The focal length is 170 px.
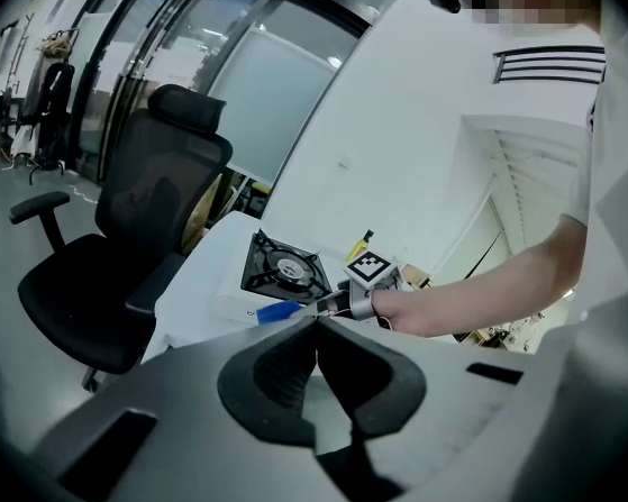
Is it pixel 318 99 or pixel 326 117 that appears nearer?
pixel 326 117

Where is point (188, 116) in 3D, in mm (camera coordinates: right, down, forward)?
(-485, -504, 440)

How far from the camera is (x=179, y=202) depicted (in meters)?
0.52

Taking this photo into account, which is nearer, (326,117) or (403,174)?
(326,117)

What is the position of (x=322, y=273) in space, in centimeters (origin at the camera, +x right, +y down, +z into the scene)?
(2.4, 6.2, 46.2)

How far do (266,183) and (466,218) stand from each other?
2484 millimetres

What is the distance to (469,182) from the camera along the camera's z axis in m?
1.47

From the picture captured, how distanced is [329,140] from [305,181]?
0.35 m

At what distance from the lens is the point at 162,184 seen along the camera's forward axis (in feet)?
1.57

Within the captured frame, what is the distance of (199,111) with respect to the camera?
0.45m

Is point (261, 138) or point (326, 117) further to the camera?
point (261, 138)

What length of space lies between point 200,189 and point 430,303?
0.74 metres

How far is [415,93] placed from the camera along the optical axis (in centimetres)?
92.7

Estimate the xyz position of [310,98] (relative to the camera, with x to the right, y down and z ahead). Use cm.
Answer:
(-3.0, -129.6, 111.6)

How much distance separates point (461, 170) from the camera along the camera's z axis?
1370 millimetres

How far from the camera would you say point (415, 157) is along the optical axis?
123.1 cm

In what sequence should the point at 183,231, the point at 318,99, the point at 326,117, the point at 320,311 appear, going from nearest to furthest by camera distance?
the point at 320,311
the point at 183,231
the point at 326,117
the point at 318,99

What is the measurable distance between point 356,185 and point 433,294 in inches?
49.16

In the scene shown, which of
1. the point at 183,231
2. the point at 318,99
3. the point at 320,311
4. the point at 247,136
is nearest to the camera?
the point at 320,311

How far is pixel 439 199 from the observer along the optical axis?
4.940ft

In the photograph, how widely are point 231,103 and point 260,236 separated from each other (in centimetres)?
144.7

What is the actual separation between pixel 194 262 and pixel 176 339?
0.640ft

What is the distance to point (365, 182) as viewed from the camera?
128.3cm
